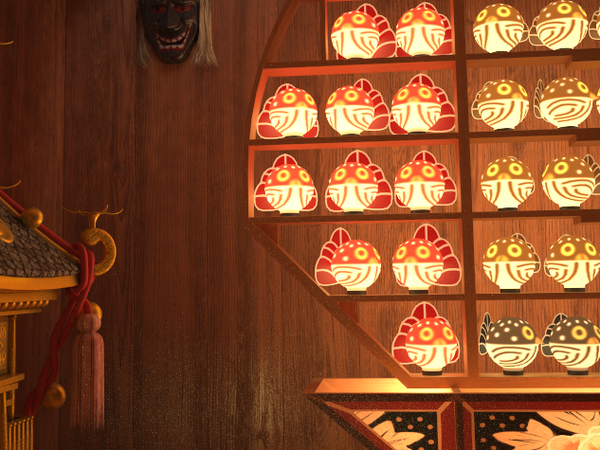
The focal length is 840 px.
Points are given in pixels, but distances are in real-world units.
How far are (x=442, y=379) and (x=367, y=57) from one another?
37.2 inches

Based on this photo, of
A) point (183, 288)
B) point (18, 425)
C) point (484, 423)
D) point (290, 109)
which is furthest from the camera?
point (183, 288)

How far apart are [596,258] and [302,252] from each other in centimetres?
105

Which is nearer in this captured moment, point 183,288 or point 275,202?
point 275,202

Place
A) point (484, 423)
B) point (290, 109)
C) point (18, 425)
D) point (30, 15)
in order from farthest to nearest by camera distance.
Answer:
1. point (30, 15)
2. point (290, 109)
3. point (484, 423)
4. point (18, 425)

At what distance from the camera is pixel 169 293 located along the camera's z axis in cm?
299

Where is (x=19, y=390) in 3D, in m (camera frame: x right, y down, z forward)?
(-0.89, 0.52, 2.68)

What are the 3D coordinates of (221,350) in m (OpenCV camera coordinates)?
(-0.28, 0.44, 2.96)

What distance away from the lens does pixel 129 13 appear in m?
3.07

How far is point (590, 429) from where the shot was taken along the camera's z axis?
6.86 feet

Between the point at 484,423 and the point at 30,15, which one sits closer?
the point at 484,423

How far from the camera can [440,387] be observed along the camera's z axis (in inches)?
88.9

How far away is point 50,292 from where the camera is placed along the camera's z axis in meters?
1.65

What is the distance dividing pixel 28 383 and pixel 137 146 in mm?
900

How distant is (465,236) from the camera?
2276mm

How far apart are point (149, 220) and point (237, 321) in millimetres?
484

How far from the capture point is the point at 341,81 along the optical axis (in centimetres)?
297

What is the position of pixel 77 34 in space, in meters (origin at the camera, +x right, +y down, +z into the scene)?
(-0.83, -0.71, 3.09)

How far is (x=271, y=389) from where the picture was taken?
115 inches

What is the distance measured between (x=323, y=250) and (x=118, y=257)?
960mm

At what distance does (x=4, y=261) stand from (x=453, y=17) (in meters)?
1.46

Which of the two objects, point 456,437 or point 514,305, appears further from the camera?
point 514,305

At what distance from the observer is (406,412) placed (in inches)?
84.2
